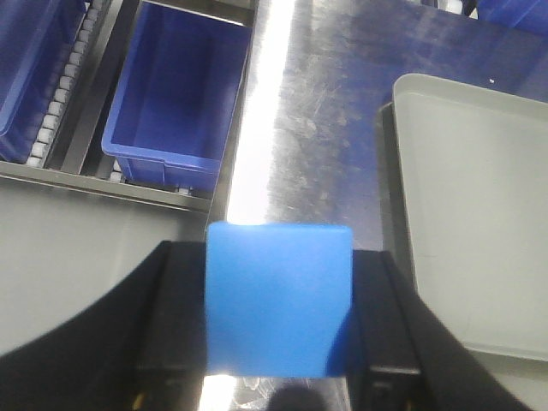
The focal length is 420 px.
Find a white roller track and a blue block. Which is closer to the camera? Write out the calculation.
White roller track: at (59, 104), depth: about 95.6 cm
Blue block: at (279, 300), depth: about 9.7 cm
Compare the depths: 9.7 < 95.6
Closer: blue block
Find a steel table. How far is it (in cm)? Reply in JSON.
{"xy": [318, 94], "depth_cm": 37.8}
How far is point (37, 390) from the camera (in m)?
0.058
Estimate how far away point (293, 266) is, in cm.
9.7
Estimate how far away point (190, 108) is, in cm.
100.5
